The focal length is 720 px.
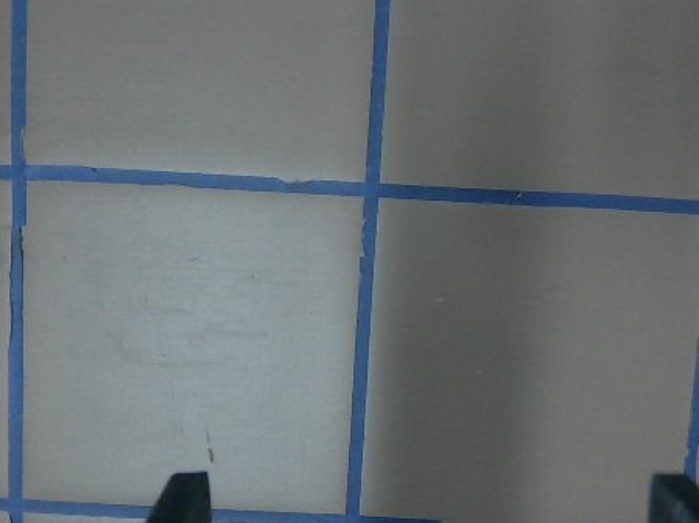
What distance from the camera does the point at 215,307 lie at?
19.83 inches

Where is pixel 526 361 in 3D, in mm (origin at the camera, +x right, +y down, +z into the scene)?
(124, 70, 506)

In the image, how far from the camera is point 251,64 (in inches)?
18.86

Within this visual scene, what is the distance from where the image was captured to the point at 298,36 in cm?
47.6

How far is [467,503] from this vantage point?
522 millimetres

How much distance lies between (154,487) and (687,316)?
39.4cm

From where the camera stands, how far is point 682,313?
49.9 centimetres

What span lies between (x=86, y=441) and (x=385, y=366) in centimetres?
21.7

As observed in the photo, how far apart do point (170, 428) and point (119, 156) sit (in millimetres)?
193

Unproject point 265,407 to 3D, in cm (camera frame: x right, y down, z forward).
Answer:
(-5.9, 10.2, 51.4)

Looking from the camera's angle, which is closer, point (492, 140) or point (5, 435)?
point (492, 140)

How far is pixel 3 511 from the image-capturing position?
20.77 inches

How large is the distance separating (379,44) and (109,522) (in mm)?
385

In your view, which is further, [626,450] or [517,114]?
[626,450]

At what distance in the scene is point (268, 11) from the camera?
0.47m

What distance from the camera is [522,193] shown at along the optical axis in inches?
19.26

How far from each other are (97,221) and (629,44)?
14.92 inches

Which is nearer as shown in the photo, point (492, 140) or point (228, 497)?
point (492, 140)

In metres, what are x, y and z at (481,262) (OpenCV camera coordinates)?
(0.091, 0.000, 0.496)

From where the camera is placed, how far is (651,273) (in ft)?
1.63

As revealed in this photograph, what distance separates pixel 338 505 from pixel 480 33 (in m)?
0.34
